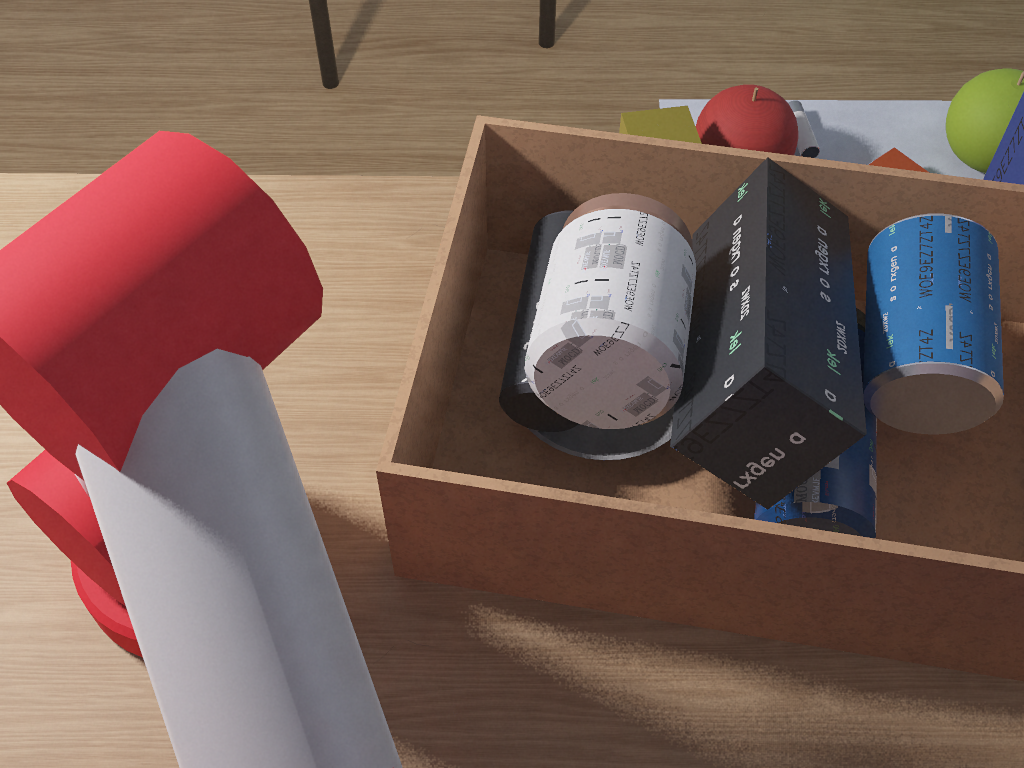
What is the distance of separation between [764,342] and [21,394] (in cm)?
33.3

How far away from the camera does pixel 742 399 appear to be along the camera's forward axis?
0.573 m

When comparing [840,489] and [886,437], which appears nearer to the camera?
[840,489]

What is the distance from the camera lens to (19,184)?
0.867 metres

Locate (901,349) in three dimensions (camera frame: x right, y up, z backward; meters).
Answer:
(0.212, 0.019, -0.645)

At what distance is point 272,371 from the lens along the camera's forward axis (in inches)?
30.39

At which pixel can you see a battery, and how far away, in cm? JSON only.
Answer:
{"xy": [805, 132], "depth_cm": 87.9}

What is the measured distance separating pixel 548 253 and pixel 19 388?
37.3 cm

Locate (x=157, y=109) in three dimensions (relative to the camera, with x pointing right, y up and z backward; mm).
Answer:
(-586, 454, -1958)

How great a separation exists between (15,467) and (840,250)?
1.692ft

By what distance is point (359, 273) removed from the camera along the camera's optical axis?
819 millimetres

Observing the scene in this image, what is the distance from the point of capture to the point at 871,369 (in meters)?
0.661

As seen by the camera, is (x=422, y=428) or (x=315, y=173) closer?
(x=422, y=428)

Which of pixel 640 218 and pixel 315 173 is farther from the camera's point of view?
pixel 315 173

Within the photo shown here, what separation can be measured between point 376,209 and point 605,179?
18.7cm

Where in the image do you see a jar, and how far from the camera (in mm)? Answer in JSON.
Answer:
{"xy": [614, 314], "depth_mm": 589}

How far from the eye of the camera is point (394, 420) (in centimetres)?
60.7

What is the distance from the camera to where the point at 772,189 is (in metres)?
0.688

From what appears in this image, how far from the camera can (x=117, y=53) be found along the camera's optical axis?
203.8 centimetres
